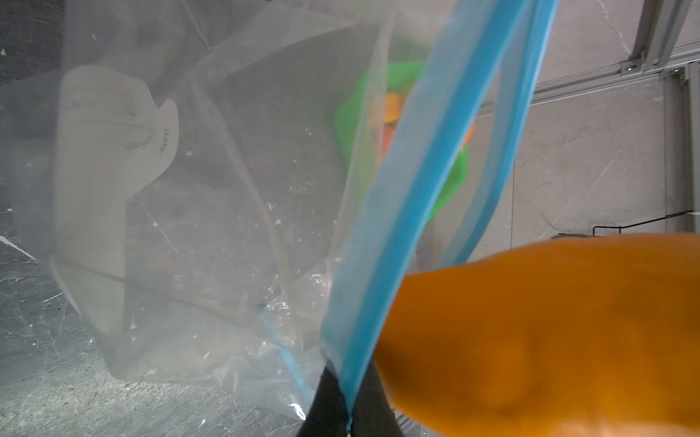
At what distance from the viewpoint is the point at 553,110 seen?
612 mm

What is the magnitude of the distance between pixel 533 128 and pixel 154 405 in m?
0.881

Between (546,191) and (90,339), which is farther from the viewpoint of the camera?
(546,191)

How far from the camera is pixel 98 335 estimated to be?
230 millimetres

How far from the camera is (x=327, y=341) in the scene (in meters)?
0.090

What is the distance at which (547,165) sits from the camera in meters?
0.611

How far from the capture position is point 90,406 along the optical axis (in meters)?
0.229

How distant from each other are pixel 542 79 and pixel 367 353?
77.2 centimetres

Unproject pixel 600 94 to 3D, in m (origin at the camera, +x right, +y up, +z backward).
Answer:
(0.574, 0.267, -0.553)

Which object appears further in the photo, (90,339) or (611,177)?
(611,177)

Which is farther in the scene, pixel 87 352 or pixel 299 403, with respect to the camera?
pixel 299 403

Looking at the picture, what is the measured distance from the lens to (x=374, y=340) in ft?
0.252

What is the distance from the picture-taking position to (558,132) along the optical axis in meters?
0.602

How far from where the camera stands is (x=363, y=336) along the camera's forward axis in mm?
77

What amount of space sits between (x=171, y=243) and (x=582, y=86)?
85.0 centimetres

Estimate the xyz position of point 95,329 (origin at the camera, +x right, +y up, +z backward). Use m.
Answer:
(-0.232, -0.094, -0.228)

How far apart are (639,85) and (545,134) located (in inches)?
6.79
